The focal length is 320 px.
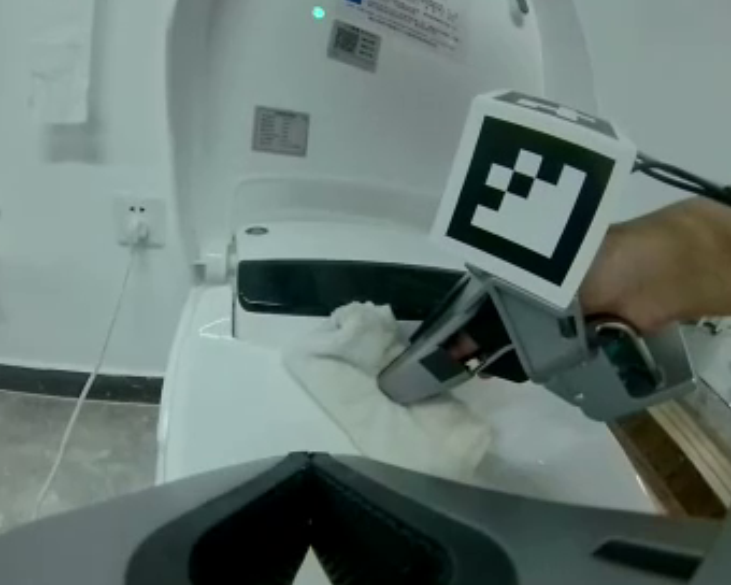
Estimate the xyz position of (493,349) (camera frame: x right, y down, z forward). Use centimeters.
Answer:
(6.8, 2.9, 16.8)

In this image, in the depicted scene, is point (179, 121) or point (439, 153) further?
point (439, 153)

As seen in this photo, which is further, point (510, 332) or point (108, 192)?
point (108, 192)

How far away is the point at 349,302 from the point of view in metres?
0.253

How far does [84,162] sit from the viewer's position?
0.360m

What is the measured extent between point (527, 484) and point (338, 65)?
401 millimetres

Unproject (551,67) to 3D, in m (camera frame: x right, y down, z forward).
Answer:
(0.236, -0.269, 0.337)

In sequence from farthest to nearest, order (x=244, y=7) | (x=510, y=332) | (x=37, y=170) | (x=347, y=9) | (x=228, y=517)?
(x=37, y=170) → (x=347, y=9) → (x=244, y=7) → (x=510, y=332) → (x=228, y=517)

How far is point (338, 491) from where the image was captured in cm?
8.6

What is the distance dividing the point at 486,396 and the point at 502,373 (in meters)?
0.111

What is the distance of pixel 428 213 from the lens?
1.175 ft

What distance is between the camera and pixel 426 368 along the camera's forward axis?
192 millimetres

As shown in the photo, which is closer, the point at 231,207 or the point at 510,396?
the point at 231,207

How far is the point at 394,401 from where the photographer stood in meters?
0.225

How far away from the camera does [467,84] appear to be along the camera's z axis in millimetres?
319

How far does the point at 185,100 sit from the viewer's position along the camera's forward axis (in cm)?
19.1

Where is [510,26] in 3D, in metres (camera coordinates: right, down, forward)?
(0.183, -0.309, 0.317)

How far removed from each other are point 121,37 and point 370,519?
1.880ft

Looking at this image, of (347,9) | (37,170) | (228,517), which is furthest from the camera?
(37,170)

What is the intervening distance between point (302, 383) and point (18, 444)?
2.398 ft

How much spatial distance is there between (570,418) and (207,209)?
39.0 cm

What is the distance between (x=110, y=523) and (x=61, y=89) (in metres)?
0.507

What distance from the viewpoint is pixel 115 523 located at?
5.0cm
